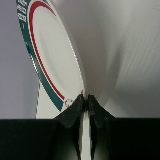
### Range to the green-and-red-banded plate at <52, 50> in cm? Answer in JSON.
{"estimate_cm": 20.4}

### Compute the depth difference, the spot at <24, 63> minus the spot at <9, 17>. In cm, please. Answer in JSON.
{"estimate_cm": 7.1}

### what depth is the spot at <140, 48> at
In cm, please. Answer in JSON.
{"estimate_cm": 12.0}

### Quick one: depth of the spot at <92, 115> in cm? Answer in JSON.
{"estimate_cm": 9.1}

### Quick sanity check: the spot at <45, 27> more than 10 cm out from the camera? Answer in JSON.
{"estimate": true}

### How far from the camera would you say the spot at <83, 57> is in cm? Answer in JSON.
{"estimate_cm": 19.2}

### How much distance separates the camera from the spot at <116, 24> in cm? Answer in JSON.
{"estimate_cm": 13.9}

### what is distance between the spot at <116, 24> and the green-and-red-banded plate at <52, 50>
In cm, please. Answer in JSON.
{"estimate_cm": 10.6}

